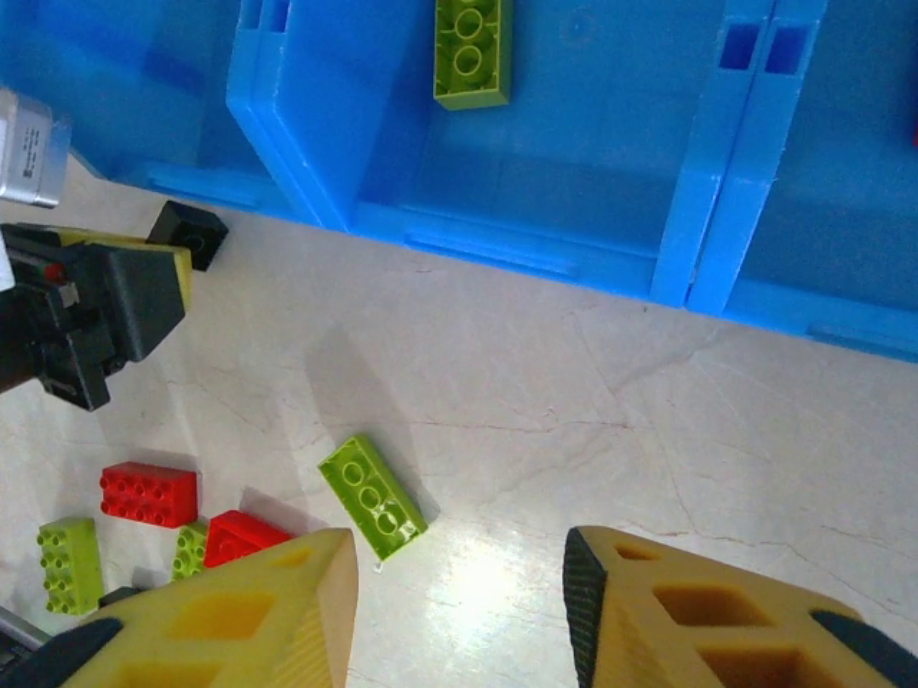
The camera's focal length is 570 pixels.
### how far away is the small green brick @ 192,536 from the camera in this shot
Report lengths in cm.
The depth is 35.7 cm.

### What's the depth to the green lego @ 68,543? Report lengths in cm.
39.1 cm.

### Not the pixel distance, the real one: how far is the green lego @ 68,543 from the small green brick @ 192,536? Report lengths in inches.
Approximately 4.3 in.

